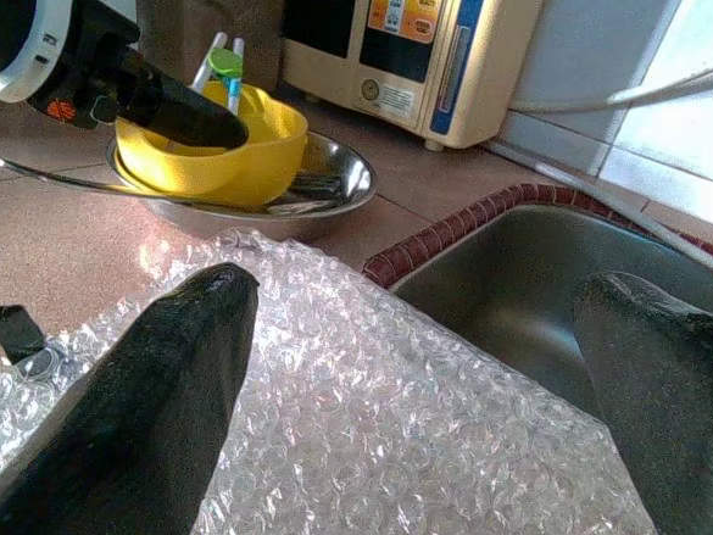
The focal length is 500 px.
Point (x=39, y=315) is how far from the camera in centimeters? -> 20.5
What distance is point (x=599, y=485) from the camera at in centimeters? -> 14.7
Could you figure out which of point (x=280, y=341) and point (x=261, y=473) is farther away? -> point (x=280, y=341)
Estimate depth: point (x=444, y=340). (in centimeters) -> 18.7
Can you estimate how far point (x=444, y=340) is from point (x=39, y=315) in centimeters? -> 16.6
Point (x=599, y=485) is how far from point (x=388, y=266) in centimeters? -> 17.2
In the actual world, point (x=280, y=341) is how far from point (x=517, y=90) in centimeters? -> 46.7
